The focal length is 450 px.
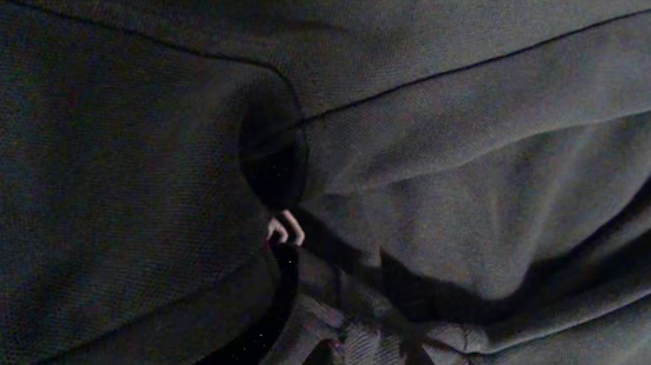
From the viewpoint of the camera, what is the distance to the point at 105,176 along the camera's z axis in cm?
11.4

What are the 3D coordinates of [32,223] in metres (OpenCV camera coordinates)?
(-0.066, 0.009, 0.107)

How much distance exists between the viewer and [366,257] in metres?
0.139

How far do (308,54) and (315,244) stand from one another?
2.09 inches

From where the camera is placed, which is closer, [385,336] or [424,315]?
[385,336]

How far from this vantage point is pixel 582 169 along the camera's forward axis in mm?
151

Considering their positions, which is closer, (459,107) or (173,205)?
(173,205)

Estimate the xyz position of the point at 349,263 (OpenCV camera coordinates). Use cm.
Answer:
(0.8, 2.5, 13.6)

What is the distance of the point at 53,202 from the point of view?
0.109 meters

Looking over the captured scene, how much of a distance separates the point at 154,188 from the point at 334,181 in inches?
1.82

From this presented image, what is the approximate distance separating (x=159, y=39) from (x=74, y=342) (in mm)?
77

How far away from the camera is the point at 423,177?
140 mm

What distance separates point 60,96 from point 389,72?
84 millimetres

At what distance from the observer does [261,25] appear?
12.3cm

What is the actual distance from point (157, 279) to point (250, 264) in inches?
0.84

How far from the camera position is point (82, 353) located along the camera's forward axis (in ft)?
0.330

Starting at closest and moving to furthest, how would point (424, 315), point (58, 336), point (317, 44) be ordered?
point (58, 336) → point (317, 44) → point (424, 315)

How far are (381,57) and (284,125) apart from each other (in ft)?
0.109

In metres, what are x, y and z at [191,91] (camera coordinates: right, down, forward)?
(-0.035, -0.024, 0.122)

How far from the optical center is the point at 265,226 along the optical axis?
0.377 ft

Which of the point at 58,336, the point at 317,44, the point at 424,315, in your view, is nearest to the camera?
the point at 58,336

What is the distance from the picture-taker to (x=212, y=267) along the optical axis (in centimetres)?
11.0

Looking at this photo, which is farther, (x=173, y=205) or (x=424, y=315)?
(x=424, y=315)
